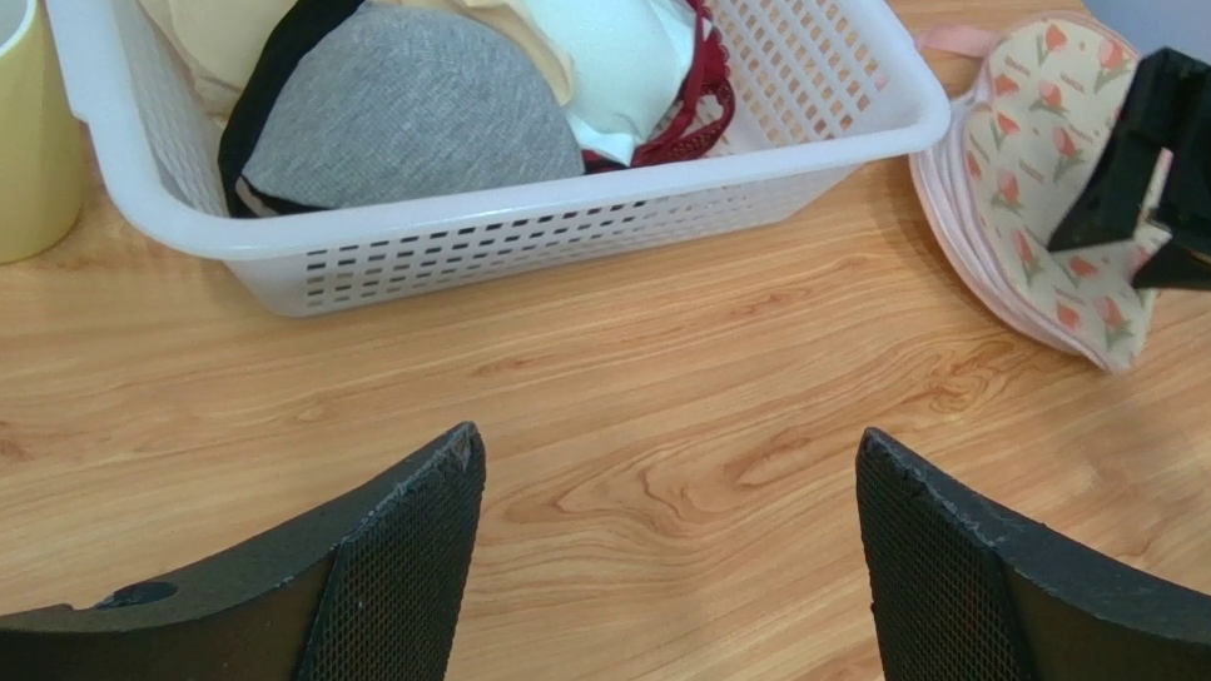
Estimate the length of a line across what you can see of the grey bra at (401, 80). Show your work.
Real span ≈ 12.5 cm
Endpoints: (236, 102), (532, 63)
Span in the image = √((532 - 236)² + (102 - 63)²) = 299 px
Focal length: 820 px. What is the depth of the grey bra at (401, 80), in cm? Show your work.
Depth = focal length × real span / span in the image = 820 × 12.5 / 299 = 34.3 cm
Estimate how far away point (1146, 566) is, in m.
0.418
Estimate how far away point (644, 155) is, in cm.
42.6
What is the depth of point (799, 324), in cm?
43.0
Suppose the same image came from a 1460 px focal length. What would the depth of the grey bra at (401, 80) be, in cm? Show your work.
Depth = focal length × real span / span in the image = 1460 × 12.5 / 299 = 61.0 cm
